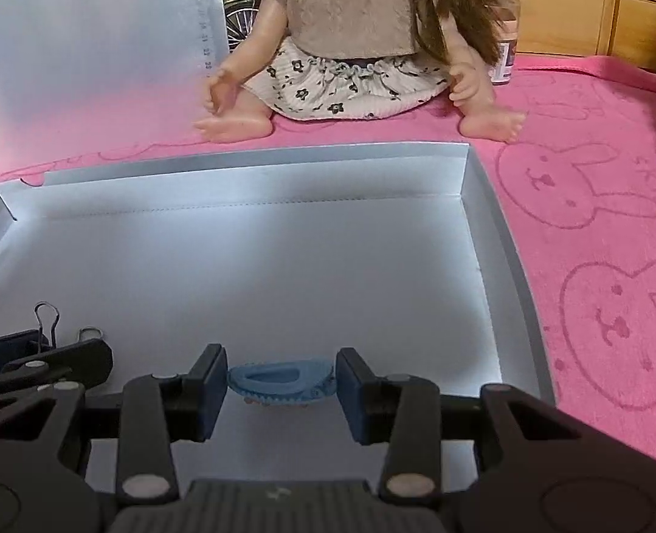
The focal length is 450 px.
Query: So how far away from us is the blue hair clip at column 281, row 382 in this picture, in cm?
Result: 15.9cm
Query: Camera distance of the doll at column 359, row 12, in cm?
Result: 26.2cm
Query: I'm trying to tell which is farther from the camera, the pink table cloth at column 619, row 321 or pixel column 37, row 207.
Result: Pixel column 37, row 207
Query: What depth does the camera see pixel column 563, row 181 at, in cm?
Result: 24.4cm
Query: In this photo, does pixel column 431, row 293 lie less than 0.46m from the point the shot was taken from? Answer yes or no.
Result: Yes
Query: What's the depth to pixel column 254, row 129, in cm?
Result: 28.7cm
